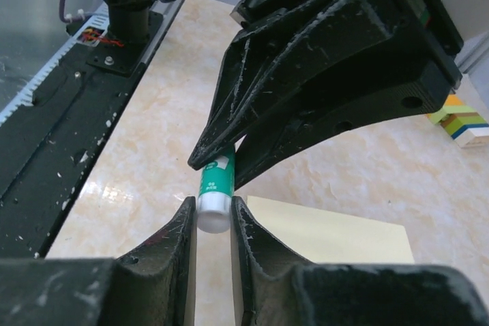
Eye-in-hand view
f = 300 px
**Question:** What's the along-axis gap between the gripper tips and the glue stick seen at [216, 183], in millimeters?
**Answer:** I'd say 12 mm.

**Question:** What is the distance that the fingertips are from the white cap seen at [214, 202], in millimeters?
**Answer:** The fingertips are 4 mm from the white cap seen at [214, 202].

